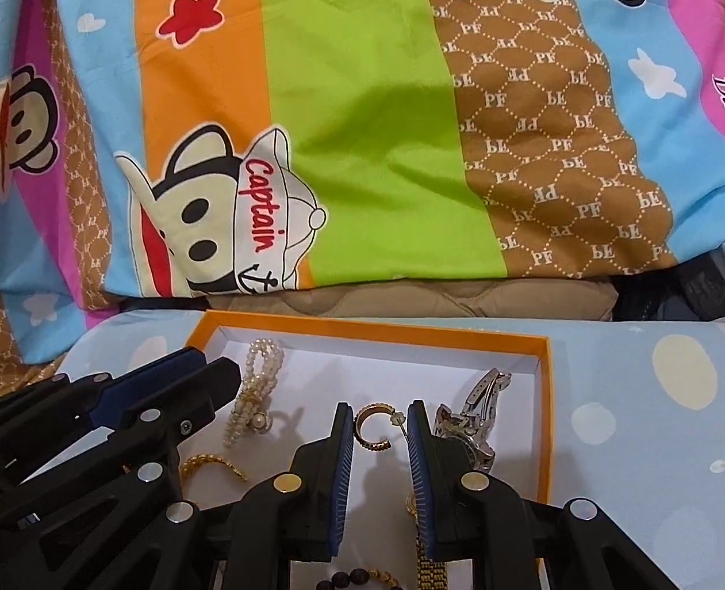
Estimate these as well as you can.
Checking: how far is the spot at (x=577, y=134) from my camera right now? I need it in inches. 8.7
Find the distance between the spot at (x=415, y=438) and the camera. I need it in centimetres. 9.8
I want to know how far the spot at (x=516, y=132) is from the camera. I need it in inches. 9.4
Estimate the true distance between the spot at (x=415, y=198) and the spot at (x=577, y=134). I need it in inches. 5.7
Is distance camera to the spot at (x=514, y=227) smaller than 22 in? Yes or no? yes
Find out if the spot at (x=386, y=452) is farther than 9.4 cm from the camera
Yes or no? yes
